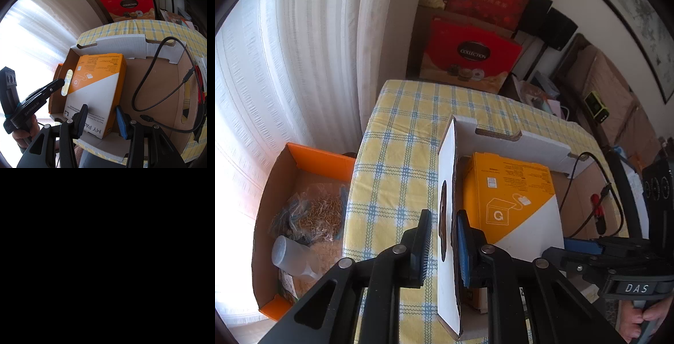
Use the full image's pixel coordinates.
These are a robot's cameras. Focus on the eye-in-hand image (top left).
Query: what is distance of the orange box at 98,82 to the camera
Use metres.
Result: roughly 0.131 m
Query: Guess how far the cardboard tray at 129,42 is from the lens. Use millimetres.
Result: roughly 116 mm
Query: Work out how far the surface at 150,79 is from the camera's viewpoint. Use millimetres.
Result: roughly 129 mm
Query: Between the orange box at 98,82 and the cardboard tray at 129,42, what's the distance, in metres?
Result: roughly 0.088 m
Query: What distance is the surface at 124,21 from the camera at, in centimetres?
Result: roughly 20.1 cm
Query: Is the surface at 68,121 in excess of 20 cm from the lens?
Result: no
